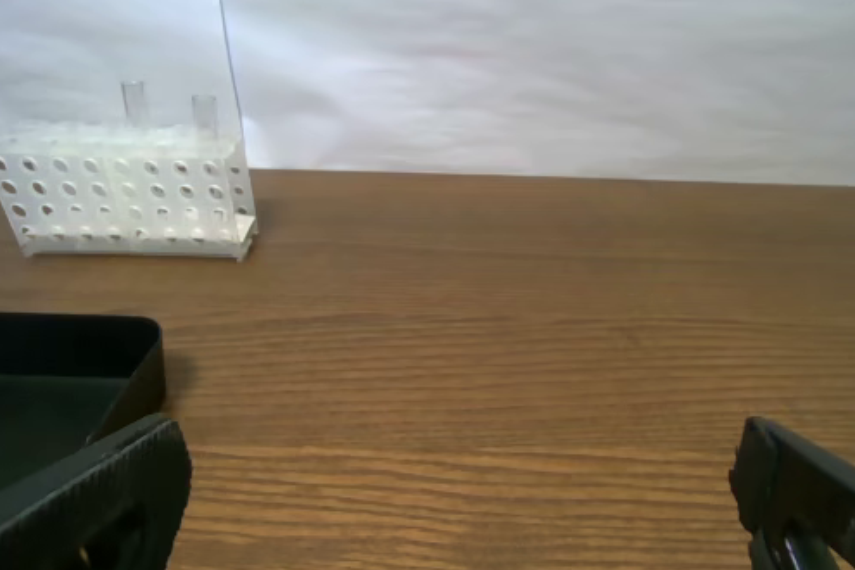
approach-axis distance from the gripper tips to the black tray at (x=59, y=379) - 16.0 cm.
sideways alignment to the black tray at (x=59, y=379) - 25.0 cm to the left.
